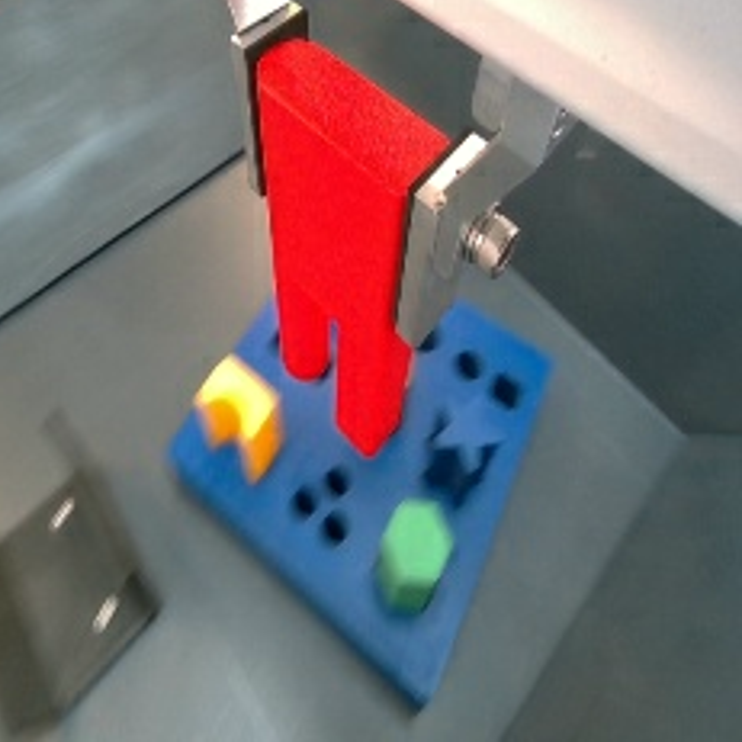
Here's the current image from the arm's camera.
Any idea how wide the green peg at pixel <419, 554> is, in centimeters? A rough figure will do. 4
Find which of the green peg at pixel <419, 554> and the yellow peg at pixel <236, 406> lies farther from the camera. yellow peg
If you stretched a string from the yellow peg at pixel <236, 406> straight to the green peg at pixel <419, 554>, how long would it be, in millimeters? 144
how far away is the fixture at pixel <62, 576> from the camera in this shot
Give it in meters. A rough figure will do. 0.39
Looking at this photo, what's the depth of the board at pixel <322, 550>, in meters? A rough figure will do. 0.35
